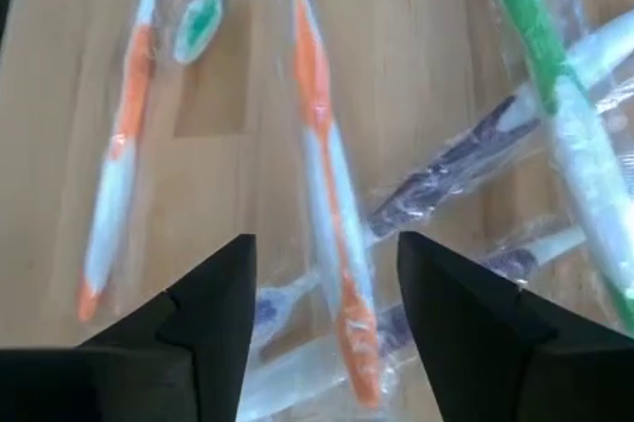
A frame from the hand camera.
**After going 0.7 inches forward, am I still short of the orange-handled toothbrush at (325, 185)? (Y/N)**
Y

